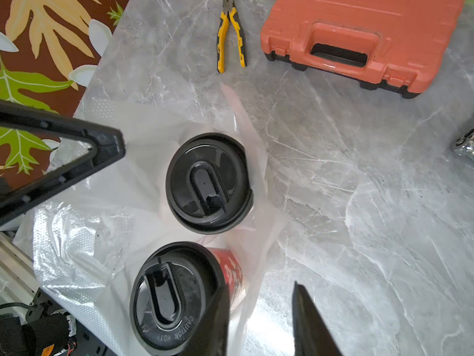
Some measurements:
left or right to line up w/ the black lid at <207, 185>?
left
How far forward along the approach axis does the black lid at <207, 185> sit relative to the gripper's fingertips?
0.108 meters
